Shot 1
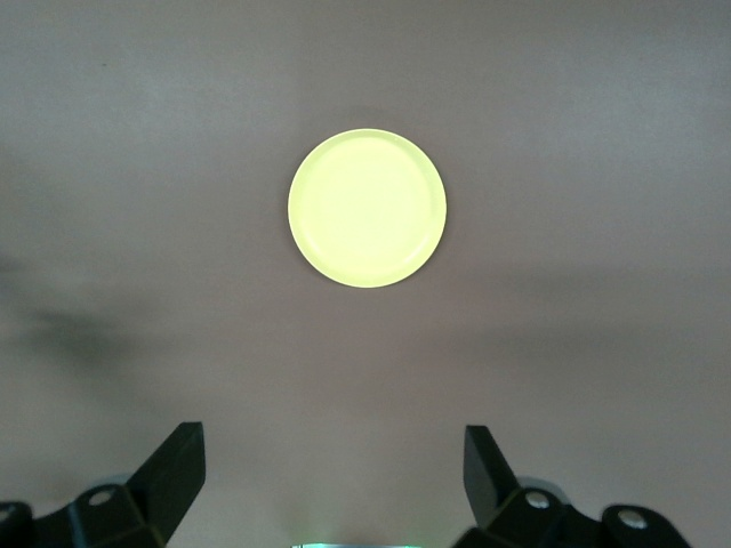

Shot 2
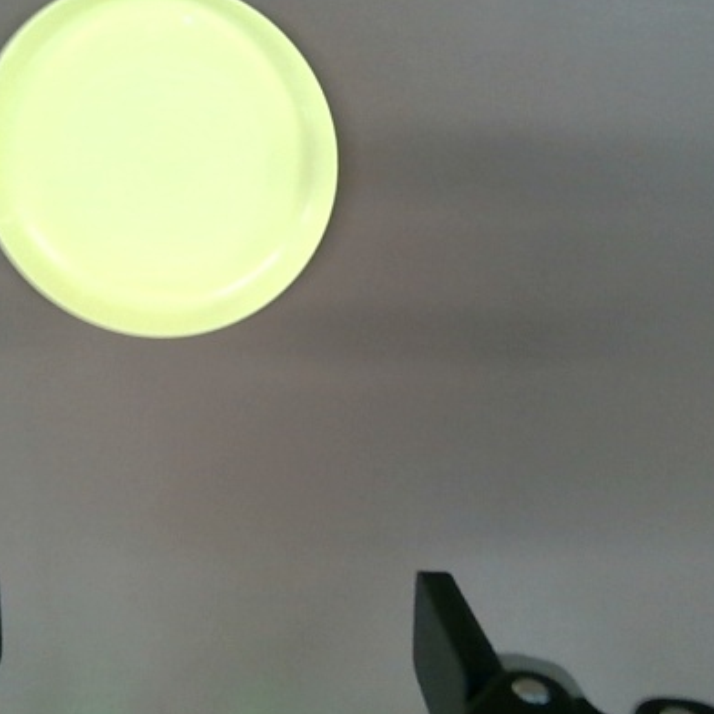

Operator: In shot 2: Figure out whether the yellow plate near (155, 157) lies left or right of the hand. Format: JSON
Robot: {"estimate": "left"}
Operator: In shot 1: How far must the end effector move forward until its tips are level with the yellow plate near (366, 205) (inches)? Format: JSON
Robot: {"estimate_in": 15.0}
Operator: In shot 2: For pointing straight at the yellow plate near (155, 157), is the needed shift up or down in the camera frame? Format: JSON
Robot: {"estimate": "up"}
